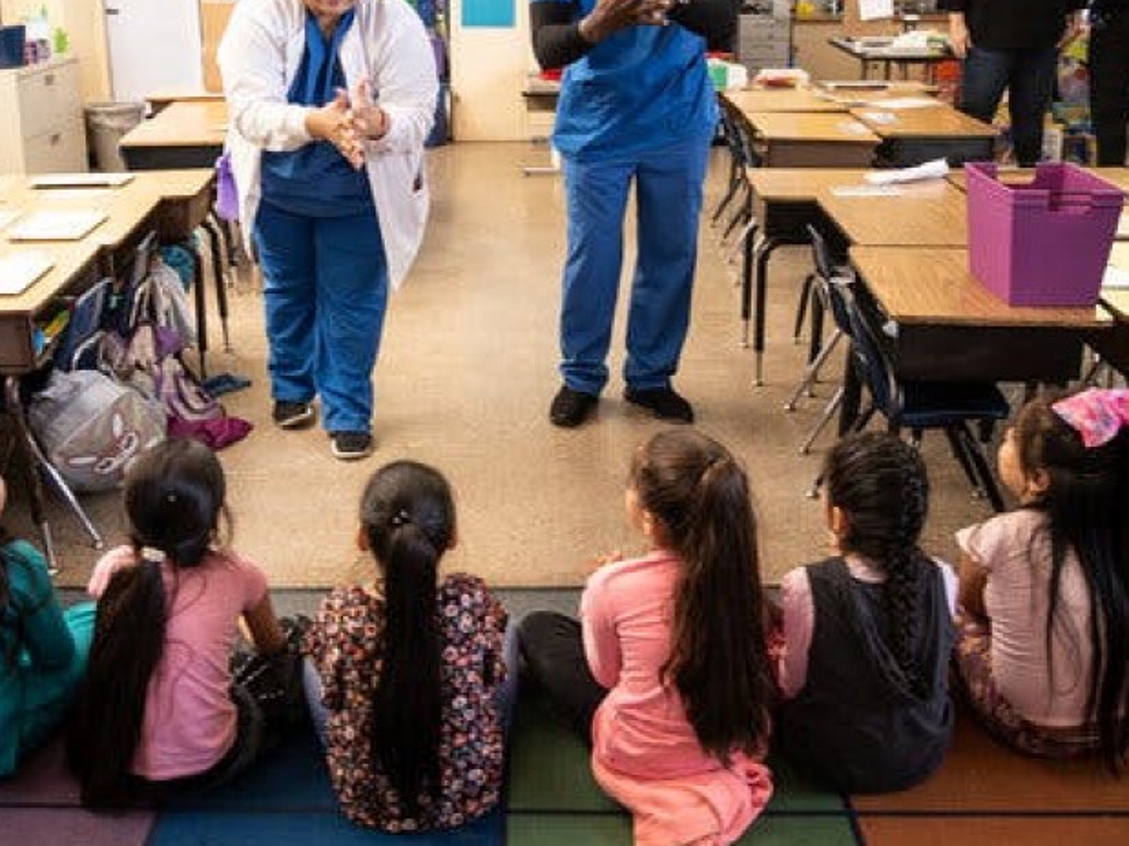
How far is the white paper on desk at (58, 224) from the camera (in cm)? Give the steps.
Opposite edges: (14, 226), (101, 226)
Physical span ≈ 22.6 cm
Span in pixels = 101 − 14 = 87 px
Focal length ≈ 1360 px
Distance = focal length × physical span ÷ span in pixels = 1360 × 22.6 ÷ 87 = 353.3 cm
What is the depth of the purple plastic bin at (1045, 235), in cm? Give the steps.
Opposite edges: (966, 229), (1118, 229)
Physical span ≈ 30.2 cm
Span in pixels = 1118 − 966 = 152 px
Distance = focal length × physical span ÷ span in pixels = 1360 × 30.2 ÷ 152 = 270.2 cm
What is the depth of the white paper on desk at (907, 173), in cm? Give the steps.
Opposite edges: (866, 182), (949, 167)
Physical span ≈ 24.7 cm
Span in pixels = √((949 − 866)² + (182 − 167)²) = 84 px
Distance = focal length × physical span ÷ span in pixels = 1360 × 24.7 ÷ 84 = 399.9 cm
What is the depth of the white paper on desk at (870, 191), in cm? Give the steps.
Opposite edges: (831, 191), (900, 191)
Physical span ≈ 19.5 cm
Span in pixels = 900 − 831 = 69 px
Distance = focal length × physical span ÷ span in pixels = 1360 × 19.5 ÷ 69 = 384.3 cm
